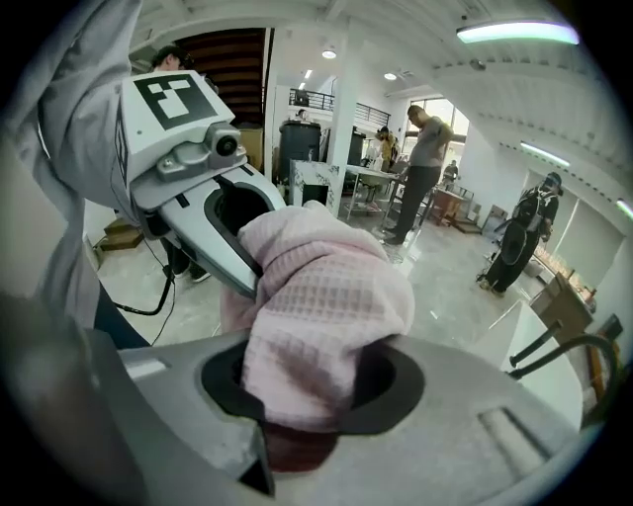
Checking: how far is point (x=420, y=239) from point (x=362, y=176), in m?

1.342

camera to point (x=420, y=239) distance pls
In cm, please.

204.7

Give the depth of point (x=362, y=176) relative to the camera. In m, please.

1.773

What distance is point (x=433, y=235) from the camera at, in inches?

89.1

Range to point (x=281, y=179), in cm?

201.2

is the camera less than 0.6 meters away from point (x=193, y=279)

nope

